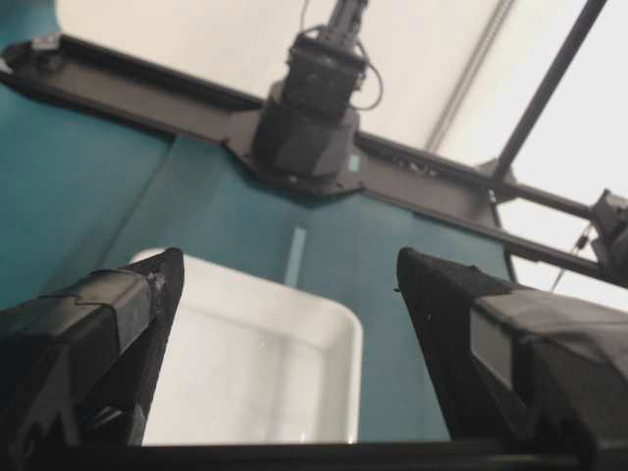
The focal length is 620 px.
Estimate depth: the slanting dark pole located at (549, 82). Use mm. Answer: 940
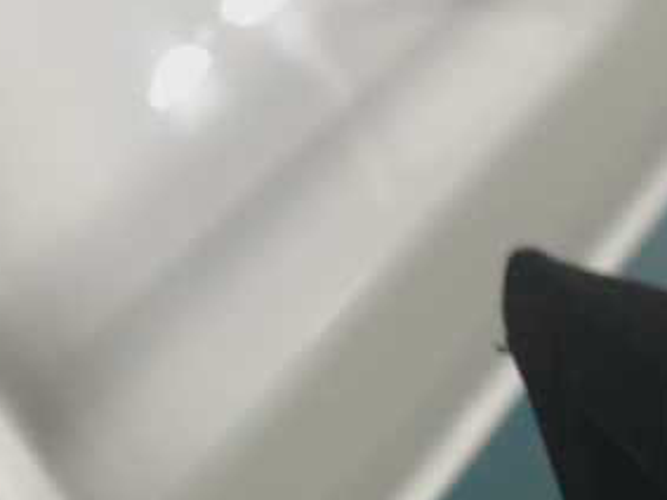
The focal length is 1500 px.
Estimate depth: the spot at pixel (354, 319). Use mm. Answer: 381
